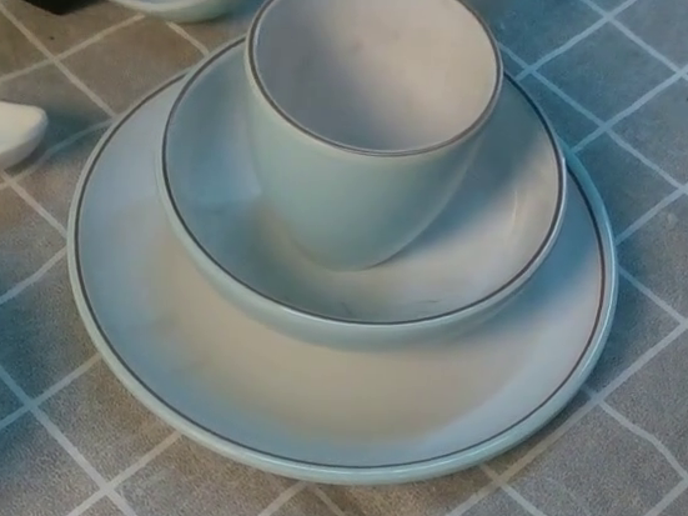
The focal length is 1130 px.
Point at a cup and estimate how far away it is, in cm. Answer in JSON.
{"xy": [375, 68], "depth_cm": 34.3}
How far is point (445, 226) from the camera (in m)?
0.377
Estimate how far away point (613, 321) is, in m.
0.391
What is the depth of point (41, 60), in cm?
42.8
